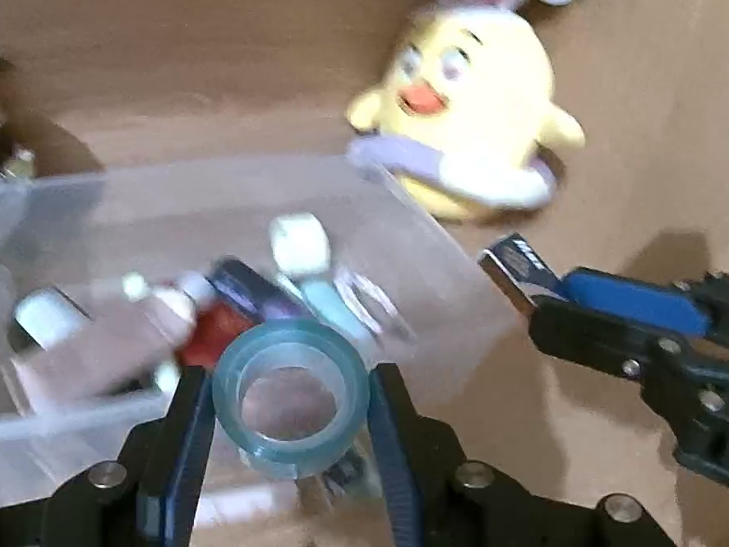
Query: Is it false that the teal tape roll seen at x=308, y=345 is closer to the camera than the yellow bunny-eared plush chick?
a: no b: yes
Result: a
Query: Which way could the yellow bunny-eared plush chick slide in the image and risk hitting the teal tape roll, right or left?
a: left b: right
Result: a
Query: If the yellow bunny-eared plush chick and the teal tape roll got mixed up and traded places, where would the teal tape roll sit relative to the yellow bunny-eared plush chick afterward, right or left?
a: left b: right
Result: b
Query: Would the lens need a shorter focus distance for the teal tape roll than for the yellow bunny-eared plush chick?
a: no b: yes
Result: b
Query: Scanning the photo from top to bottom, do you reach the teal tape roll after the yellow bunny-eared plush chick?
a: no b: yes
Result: b
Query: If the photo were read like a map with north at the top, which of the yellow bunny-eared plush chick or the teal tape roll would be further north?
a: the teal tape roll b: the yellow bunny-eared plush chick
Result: b
